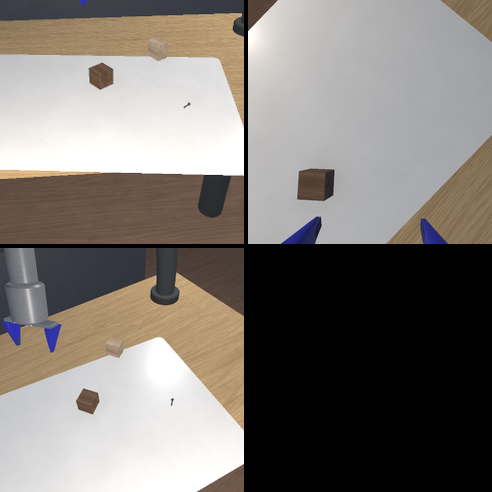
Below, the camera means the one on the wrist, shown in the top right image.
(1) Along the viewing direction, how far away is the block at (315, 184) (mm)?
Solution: 289
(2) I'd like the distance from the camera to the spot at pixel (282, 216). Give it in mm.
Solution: 328
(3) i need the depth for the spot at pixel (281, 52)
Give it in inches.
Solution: 14.0
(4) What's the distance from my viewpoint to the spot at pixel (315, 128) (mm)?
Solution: 333
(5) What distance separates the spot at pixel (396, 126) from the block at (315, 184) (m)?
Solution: 0.126
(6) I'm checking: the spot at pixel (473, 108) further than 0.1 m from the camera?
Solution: yes
